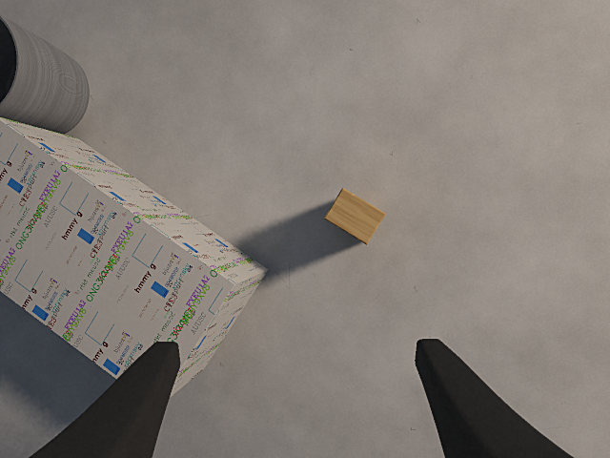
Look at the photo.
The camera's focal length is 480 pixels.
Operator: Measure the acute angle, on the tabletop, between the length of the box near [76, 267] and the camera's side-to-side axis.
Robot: 33 degrees
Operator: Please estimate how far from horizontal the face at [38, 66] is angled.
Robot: 89 degrees
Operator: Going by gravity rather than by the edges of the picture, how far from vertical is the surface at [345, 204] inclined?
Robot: 90 degrees
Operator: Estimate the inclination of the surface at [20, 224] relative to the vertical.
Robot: 90 degrees
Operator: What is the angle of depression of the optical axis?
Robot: 81 degrees
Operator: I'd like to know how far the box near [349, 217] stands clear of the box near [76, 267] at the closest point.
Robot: 61 millimeters
